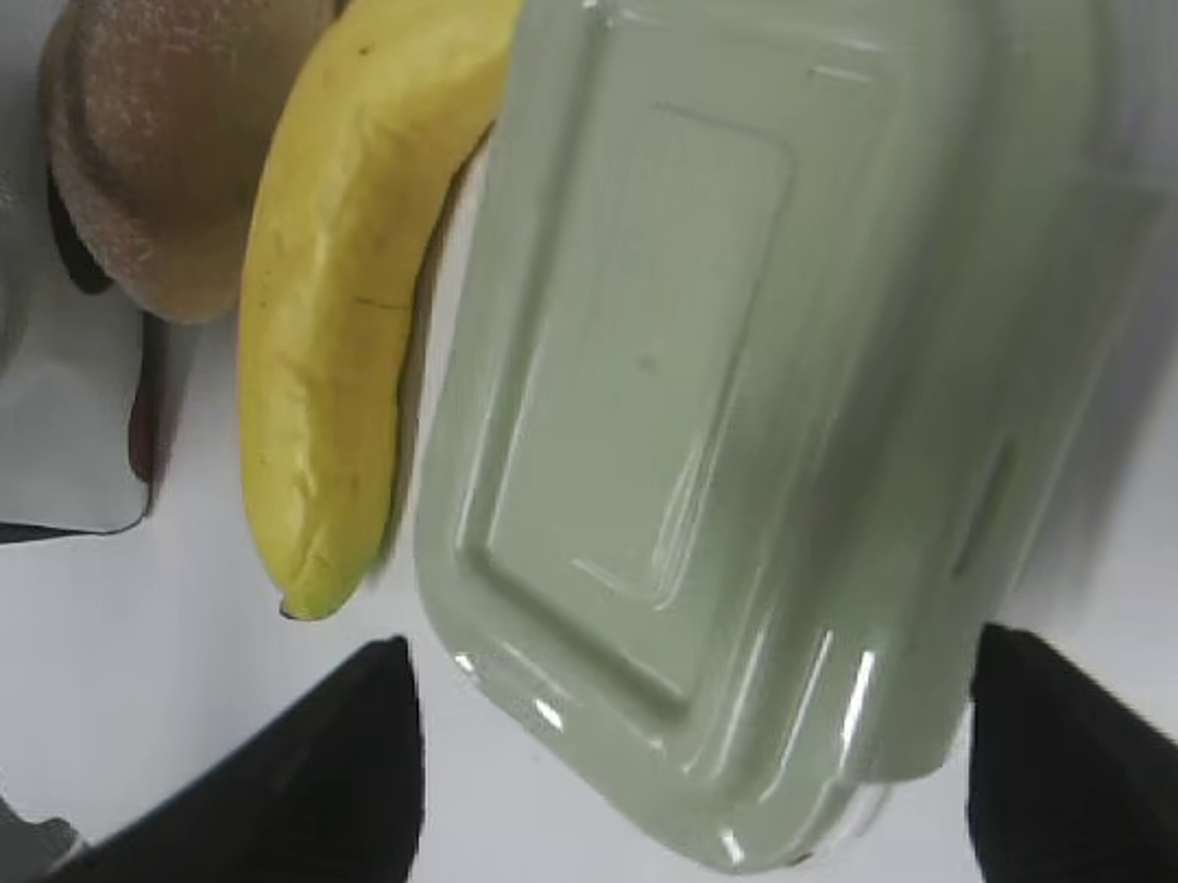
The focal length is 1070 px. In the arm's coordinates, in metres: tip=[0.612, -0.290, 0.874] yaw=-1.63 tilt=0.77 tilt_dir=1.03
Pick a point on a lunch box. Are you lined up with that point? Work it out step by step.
Lunch box: at (742, 393)
Spot straight below the gripper: (850, 649)
Gap right in the image ~ -0.014 m
Gap up in the image ~ 0.035 m
Image right, in the arm's axes = (cos(yaw), sin(yaw)) = (cos(-1.63), sin(-1.63)) = (-0.059, -0.998)
Image up, in the arm's axes = (-sin(yaw), cos(yaw)) = (0.998, -0.059)
Move = gap right * image right + gap up * image up = -0.014 * (-0.059, -0.998) + 0.035 * (0.998, -0.059) = (0.036, 0.012) m
Target = tip + move = (0.612, -0.290) + (0.036, 0.012) = (0.648, -0.278) m
Length of the move = sqrt(0.036**2 + 0.012**2) = 0.038 m
Lined up (within 0.02 m)? 0.038 >= 0.02, so no
